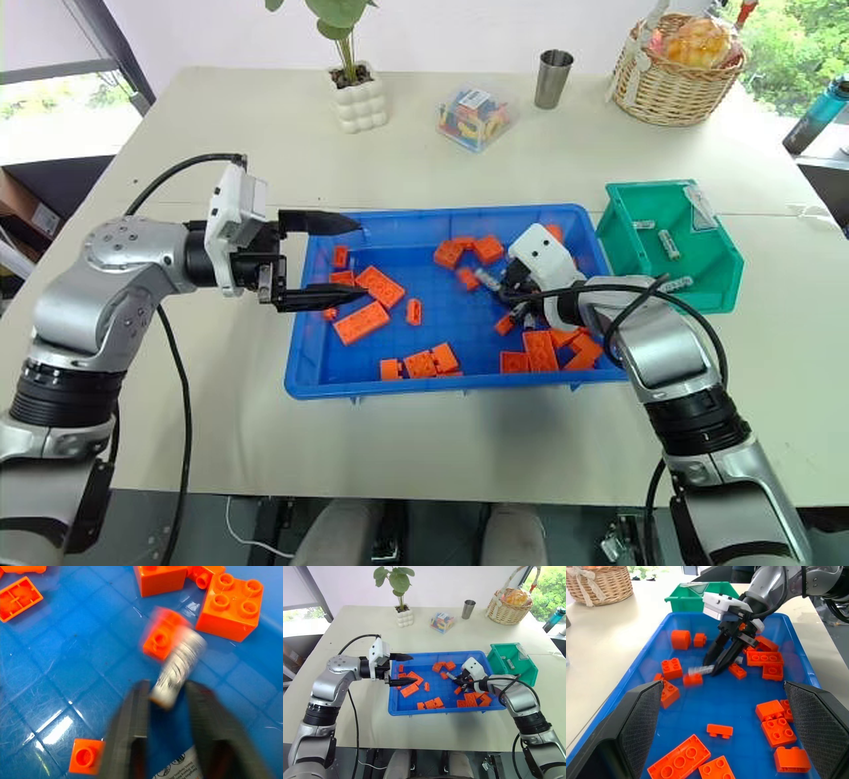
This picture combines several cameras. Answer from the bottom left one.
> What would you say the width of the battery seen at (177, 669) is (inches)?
0.7 in
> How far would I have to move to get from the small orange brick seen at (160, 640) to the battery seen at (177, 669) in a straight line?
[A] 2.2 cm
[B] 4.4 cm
A
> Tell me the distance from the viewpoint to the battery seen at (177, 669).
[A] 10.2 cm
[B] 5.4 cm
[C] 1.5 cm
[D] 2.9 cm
A
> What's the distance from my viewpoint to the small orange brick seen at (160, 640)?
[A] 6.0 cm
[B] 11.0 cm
B
